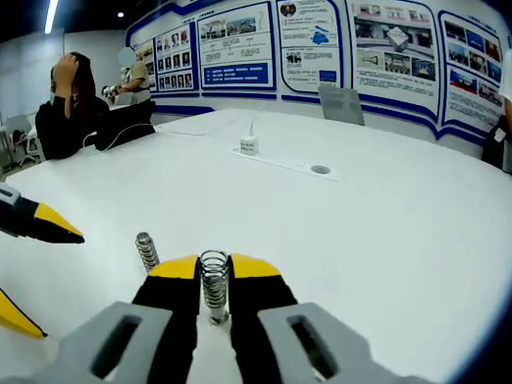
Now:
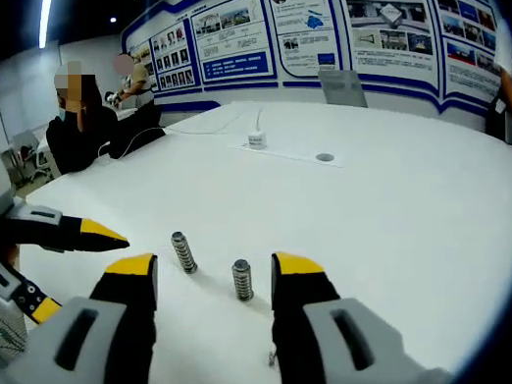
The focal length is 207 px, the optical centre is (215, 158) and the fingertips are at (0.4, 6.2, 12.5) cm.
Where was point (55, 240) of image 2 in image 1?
[8, 221]
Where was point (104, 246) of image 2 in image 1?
[57, 238]
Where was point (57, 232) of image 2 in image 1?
[11, 212]
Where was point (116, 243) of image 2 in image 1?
[70, 236]
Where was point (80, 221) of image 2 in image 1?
[37, 206]
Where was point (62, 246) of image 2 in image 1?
[15, 229]
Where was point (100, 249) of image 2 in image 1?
[53, 240]
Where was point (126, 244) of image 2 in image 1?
[80, 239]
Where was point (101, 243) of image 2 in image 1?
[54, 233]
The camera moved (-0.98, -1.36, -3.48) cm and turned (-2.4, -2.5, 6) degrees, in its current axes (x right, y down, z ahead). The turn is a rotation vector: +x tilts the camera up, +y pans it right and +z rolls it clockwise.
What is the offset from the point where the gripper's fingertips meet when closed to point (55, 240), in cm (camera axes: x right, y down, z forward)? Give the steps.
In image 1: (8, 221)
Lens distortion: too large to triangulate
Depth ~ 13.2 cm
Right of the camera ~ -14.3 cm
Down from the camera ~ 7.3 cm
From the fingertips = (right, down, depth) - fingertips = (-14.3, 7.3, 13.2) - (0.4, 6.2, 12.5) = (-14.7, 1.1, 0.7) cm
Is that point where the fingertips would close? no
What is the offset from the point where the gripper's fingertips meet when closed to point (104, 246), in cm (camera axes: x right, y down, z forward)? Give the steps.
In image 1: (57, 238)
Lens distortion: too large to triangulate
Depth ~ 15.4 cm
Right of the camera ~ -10.0 cm
Down from the camera ~ 8.0 cm
From the fingertips = (right, down, depth) - fingertips = (-10.0, 8.0, 15.4) - (0.4, 6.2, 12.5) = (-10.4, 1.8, 2.9) cm
Is that point where the fingertips would close? no
